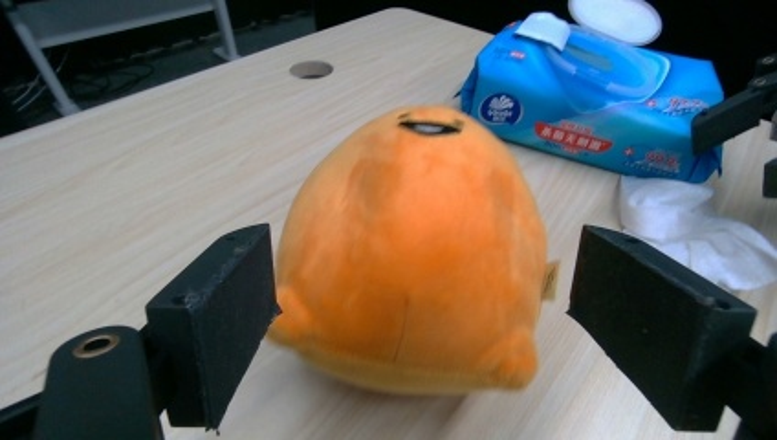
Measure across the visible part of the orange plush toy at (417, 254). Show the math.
Physical size ≈ 12.9 cm
Edge pixels: (401, 393), (435, 106)
Apparent size = √((435 - 401)² + (393 - 106)²) = 289 px
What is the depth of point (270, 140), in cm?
35.1
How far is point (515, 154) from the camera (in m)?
0.345
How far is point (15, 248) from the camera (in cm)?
25.7
